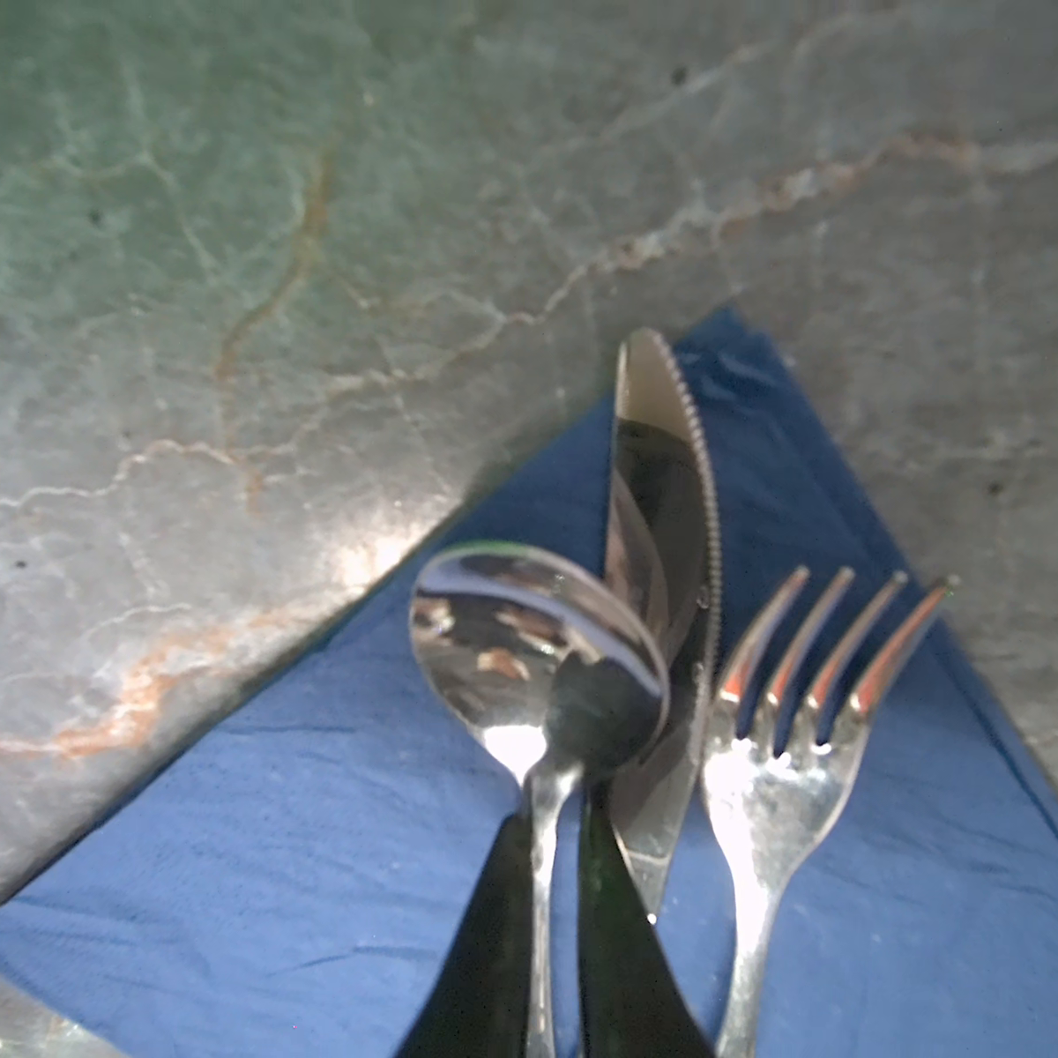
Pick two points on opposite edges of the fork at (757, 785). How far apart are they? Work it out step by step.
Physical span ≈ 2.2 cm
Opposite edges: (703, 762), (837, 819)
Span in the image = √((837 - 703)² + (819 - 762)²) = 146 px
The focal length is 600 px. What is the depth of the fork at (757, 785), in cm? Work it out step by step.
Distance from the camera = focal length × physical span / span in the image = 600 × 2.2 / 146 = 9.0 cm
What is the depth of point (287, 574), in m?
0.089
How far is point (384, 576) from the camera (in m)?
0.087
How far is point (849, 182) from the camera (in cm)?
6.1
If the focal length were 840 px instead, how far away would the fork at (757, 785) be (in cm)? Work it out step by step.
Distance from the camera = focal length × physical span / span in the image = 840 × 2.2 / 146 = 12.7 cm
